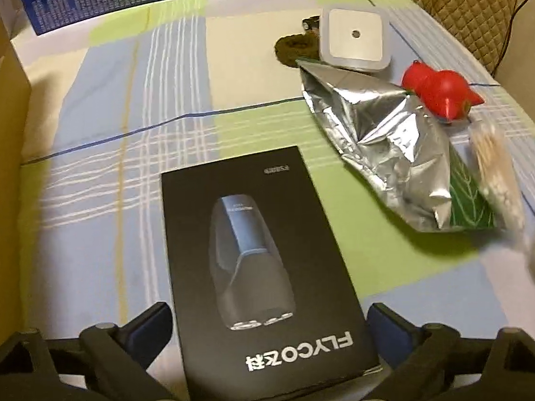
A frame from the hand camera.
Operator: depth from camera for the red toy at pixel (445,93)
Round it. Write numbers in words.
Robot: Twenty-five centimetres
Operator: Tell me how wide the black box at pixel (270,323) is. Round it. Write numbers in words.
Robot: Seven centimetres
